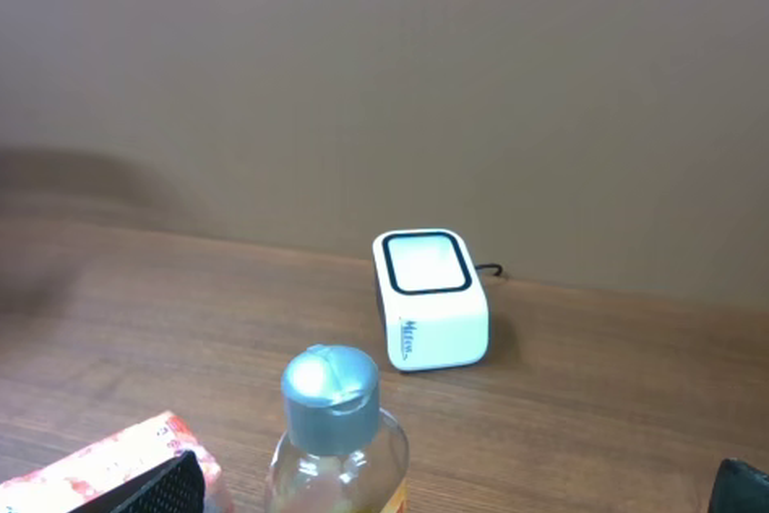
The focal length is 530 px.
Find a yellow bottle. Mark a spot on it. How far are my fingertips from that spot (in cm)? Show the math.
Where the fingertips would meet: at (455, 484), depth: about 9.5 cm
Yellow bottle: at (335, 502), depth: about 17.4 cm
Forward = object depth - fingertip depth = 17.4 - 9.5 = 7.9 cm
Right of the fingertips: about -4.0 cm
Down from the fingertips: about 3.5 cm
Distance = sqrt(forward^2 + right^2 + down^2) = sqrt(7.9^2 + (-4.0)^2 + 3.5^2) = 9.5 cm
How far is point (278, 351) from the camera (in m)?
0.478
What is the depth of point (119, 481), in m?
0.191
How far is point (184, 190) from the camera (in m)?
0.711
